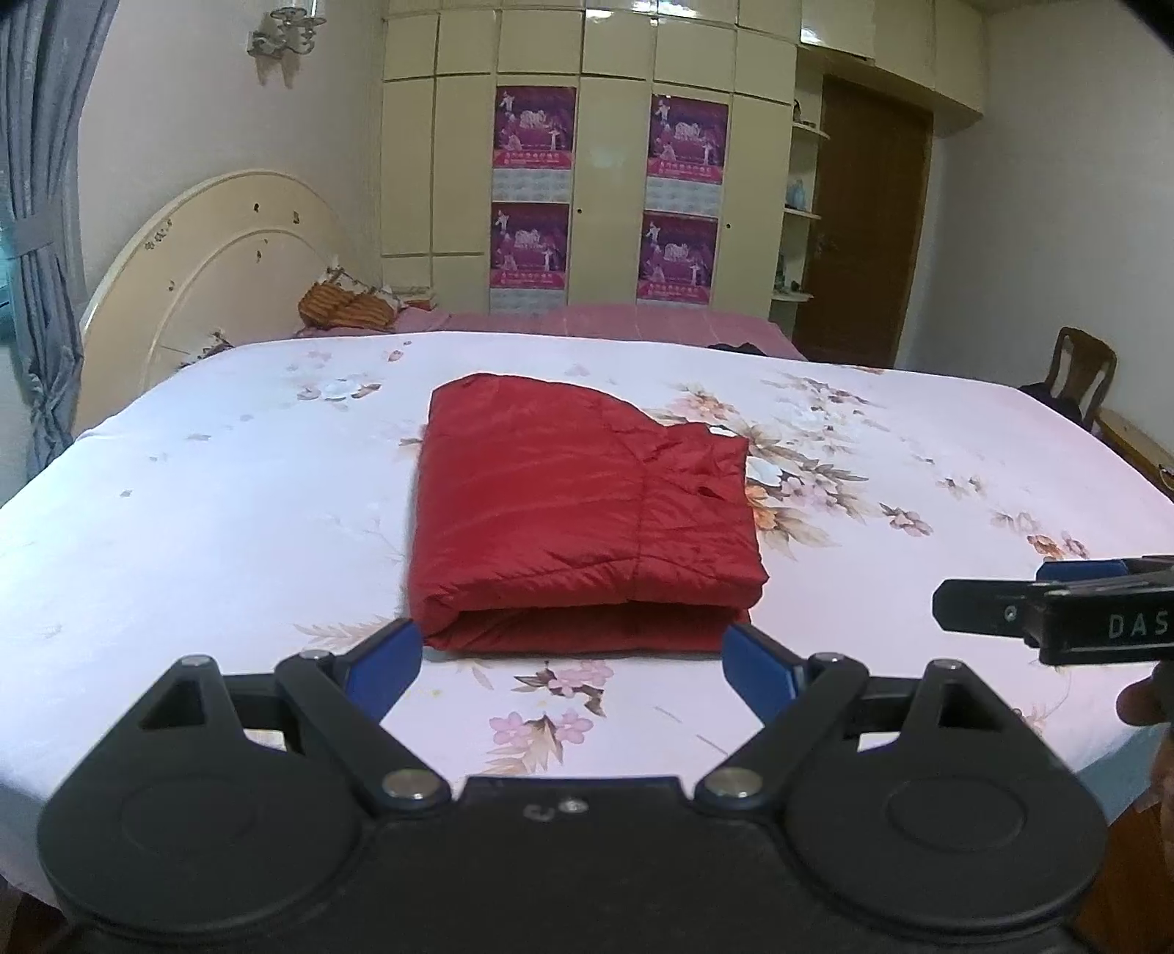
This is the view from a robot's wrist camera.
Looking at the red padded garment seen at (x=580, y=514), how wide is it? 23.9 cm
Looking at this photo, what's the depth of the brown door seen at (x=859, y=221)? 278.4 cm
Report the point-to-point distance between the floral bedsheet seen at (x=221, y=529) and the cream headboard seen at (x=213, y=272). 122.7 cm
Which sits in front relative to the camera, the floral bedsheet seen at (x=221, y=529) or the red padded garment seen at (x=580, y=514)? the red padded garment
